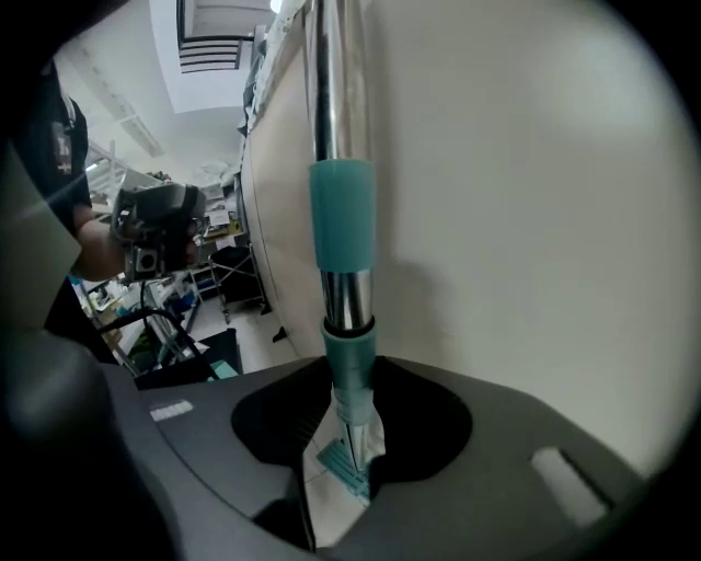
The z-distance from the camera to point [211, 199] is 2.1 m.
The camera sees point [213, 208] at a depth of 2.1 m.
Between point [225, 190] and the matte teal sleeve @ [342, 214], the object deeper in the scene is point [225, 190].
